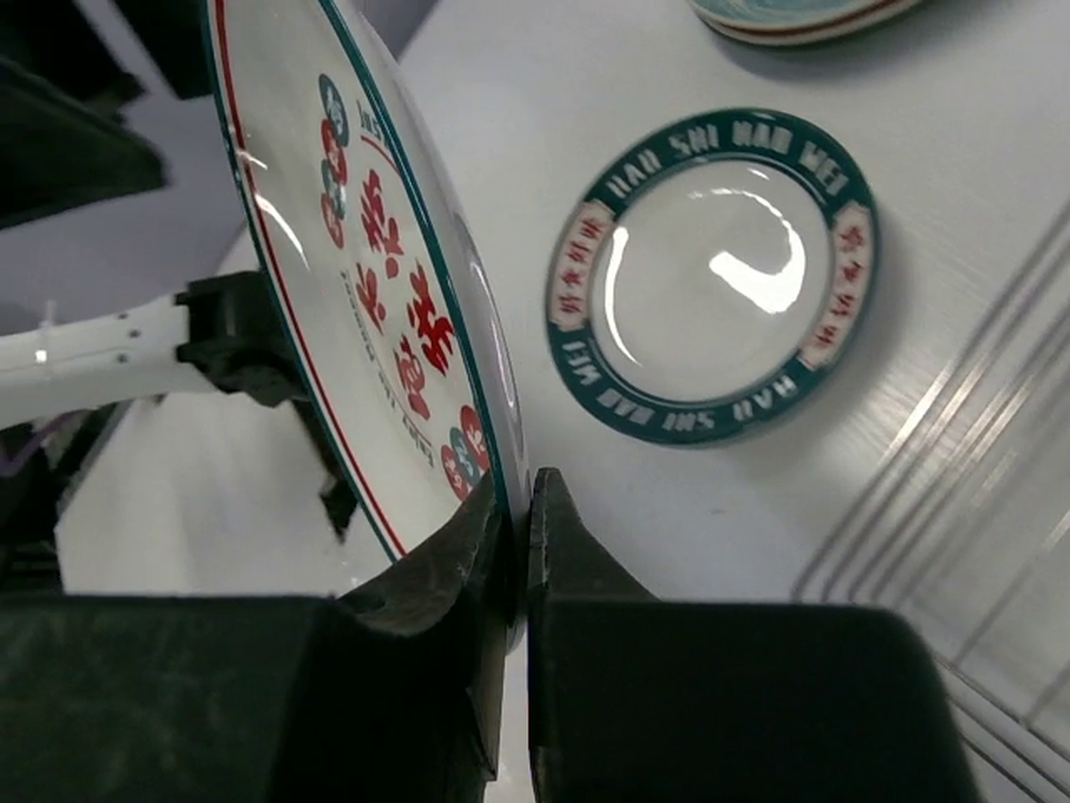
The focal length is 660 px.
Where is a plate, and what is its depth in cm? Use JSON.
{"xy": [714, 266], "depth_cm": 40.3}
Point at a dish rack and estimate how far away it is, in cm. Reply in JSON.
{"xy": [953, 539], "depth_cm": 30.5}
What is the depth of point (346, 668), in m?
0.039
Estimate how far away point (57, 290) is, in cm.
69.5
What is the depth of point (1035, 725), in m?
0.274
